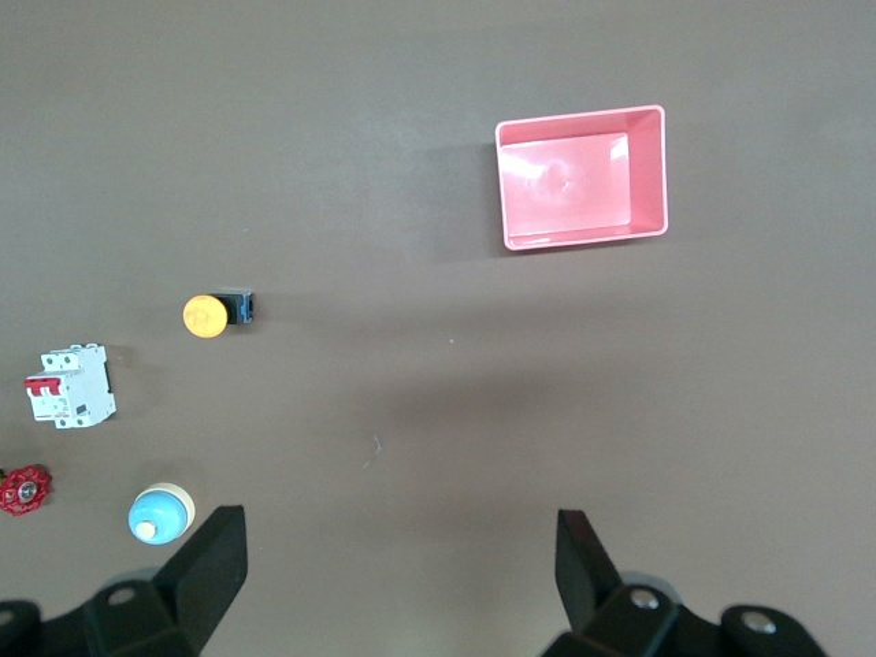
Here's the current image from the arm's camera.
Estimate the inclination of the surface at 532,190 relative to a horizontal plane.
Around 1 deg.
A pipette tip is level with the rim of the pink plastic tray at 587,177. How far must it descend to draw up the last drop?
Around 0.07m.
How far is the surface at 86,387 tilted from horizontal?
Around 89 deg.
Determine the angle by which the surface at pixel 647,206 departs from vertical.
Around 4 deg.
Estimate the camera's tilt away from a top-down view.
Around 11 deg.
